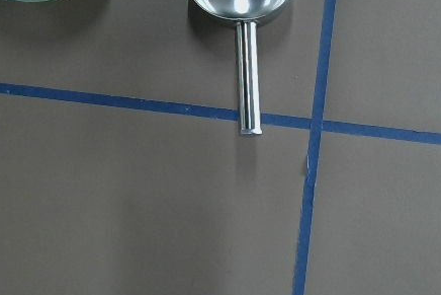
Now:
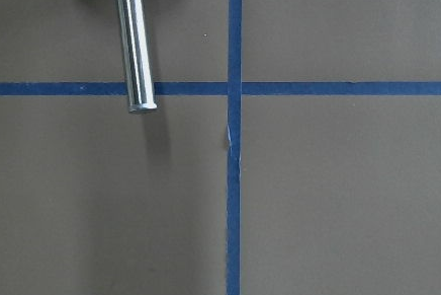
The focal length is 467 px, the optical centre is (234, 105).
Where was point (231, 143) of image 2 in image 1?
[309, 170]
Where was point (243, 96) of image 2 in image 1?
[323, 132]
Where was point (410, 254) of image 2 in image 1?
out of view
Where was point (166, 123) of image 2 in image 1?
[255, 147]
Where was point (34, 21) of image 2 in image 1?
[154, 49]
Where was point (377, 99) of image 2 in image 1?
[437, 148]
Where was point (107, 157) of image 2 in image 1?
[202, 170]
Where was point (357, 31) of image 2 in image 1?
[425, 89]
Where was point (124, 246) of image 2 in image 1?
[208, 248]
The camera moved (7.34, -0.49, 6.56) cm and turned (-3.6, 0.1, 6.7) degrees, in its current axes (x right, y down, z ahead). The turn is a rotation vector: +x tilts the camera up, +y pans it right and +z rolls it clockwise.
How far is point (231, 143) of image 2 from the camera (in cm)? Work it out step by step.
Same point in image 1: (309, 170)
Lens distortion: small
With the camera's turn undone = (309, 170) rotated by (3.6, -0.1, -6.7) degrees = (313, 131)
Parallax in x = 313 - 231 = 82 px
Pixels from centre = 313 - 234 = 79 px
Depth = (focal length * move right - pixels from centre * move ahead) / parallax = (467 * 7.34 - 79 * 6.56) / 82 = (3427.78 - 518.24) / 82 = 2909.54 / 82 = 35.5 cm
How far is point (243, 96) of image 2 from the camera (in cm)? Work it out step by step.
Same point in image 1: (323, 132)
Lens distortion: small
With the camera's turn undone = (323, 132) rotated by (3.6, -0.1, -6.7) degrees = (323, 92)
Parallax in x = 323 - 243 = 80 px
Pixels from centre = 323 - 234 = 89 px
Depth = (focal length * move right - pixels from centre * move ahead) / parallax = (467 * 7.34 - 89 * 6.56) / 80 = (3427.78 - 583.84) / 80 = 2843.94 / 80 = 35.5 cm
